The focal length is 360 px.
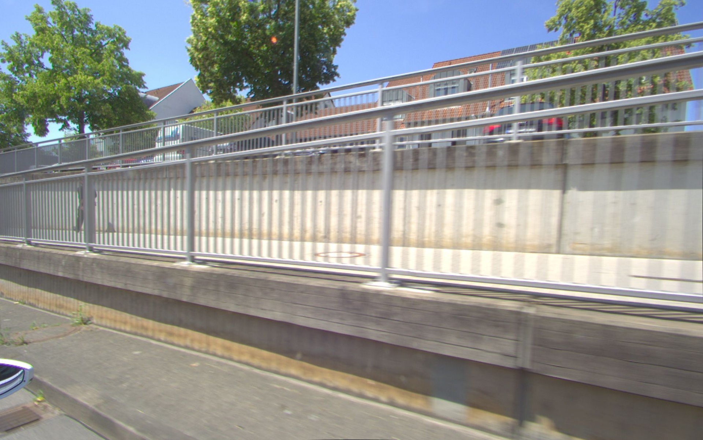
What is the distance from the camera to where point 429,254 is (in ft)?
18.0

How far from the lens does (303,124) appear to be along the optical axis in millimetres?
3050

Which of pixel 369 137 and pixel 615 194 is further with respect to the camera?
pixel 615 194

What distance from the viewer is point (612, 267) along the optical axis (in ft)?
13.5

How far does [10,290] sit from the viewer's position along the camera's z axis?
22.4 feet

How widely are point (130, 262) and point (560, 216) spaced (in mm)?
5771

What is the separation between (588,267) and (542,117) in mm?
2791

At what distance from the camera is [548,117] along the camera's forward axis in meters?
2.11

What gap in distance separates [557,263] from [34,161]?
20.4 meters

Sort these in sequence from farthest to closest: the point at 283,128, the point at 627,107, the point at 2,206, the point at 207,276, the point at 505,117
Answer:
1. the point at 2,206
2. the point at 207,276
3. the point at 283,128
4. the point at 505,117
5. the point at 627,107

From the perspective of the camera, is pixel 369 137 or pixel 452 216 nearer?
pixel 369 137

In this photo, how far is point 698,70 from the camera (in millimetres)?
1762

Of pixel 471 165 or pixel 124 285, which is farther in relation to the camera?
pixel 471 165

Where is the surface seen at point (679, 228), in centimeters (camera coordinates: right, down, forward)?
(409, 2, 449)

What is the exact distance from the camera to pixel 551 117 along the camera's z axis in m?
2.10

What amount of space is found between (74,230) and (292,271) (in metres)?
4.24

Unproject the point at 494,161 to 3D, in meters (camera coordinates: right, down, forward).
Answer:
(2.18, -0.96, 5.51)

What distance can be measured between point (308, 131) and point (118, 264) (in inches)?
123

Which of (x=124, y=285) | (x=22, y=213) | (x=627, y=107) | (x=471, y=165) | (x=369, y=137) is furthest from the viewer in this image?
(x=22, y=213)

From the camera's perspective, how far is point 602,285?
2979mm

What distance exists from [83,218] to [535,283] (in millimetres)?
5993

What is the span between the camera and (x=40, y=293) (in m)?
6.12

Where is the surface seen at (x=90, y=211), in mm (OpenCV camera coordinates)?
(-3824, -221, 5255)
